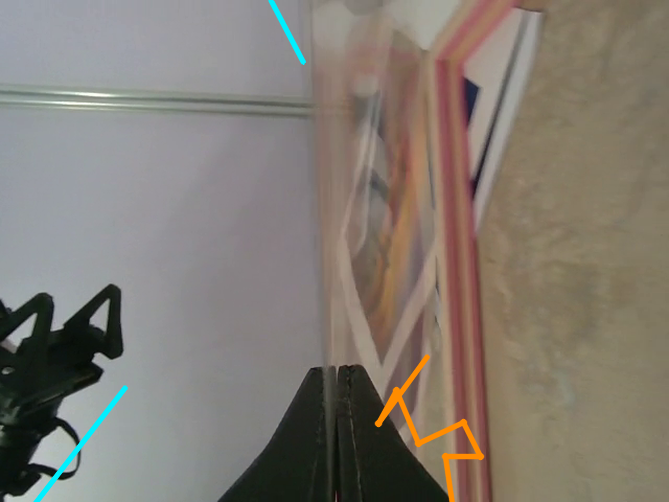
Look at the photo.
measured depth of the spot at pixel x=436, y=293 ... 34.6 centimeters
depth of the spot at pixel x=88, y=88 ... 71.1 centimeters
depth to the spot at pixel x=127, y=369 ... 69.7 centimeters
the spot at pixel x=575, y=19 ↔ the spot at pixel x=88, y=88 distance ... 77.3 centimeters
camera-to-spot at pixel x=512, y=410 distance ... 24.8 centimeters
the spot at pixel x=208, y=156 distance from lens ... 76.1 centimeters
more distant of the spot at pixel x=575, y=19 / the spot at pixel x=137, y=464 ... the spot at pixel x=137, y=464
